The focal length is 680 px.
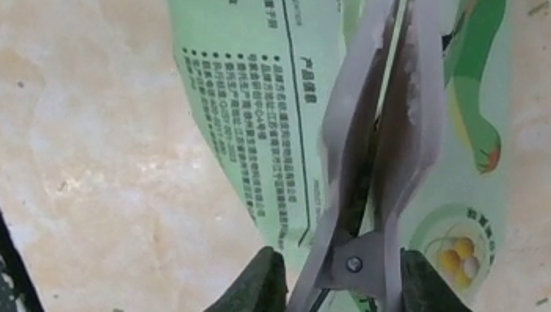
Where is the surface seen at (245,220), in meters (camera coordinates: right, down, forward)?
(-0.013, 0.030, 0.323)

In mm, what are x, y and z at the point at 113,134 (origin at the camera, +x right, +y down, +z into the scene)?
(-69, -10, 309)

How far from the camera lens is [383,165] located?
128 millimetres

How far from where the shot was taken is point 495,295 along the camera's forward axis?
33.5cm

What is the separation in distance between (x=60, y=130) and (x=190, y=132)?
56mm

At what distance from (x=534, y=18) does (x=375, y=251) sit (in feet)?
0.633

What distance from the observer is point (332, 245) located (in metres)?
0.130

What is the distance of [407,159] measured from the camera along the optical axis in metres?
0.123

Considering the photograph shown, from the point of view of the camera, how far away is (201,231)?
12.88 inches

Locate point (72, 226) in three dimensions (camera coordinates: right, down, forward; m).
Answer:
(-0.092, 0.033, 0.329)

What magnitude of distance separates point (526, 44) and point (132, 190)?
0.617 feet

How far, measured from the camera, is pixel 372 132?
4.97 inches

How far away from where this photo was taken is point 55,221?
328 mm

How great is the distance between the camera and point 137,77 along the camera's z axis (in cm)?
29.9

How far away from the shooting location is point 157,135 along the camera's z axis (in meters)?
0.309
